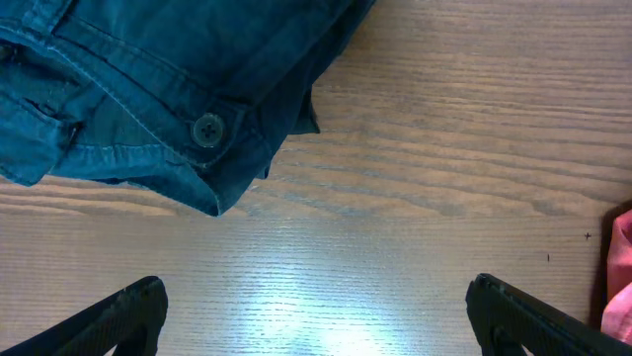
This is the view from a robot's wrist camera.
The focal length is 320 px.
For the next grasp on the dark navy denim garment @ (156,88), shift left or shift right?
A. left B. right
Answer: A
The dark navy denim garment @ (156,88) — how far ahead of the fingertips along the approach axis?
A. 0.084 metres B. 0.154 metres
Answer: A
Where is the dark navy denim garment @ (156,88) vertically relative to where my hand is pointing, in the wrist camera image?
A. down 0.044 metres B. up 0.044 metres
Answer: B
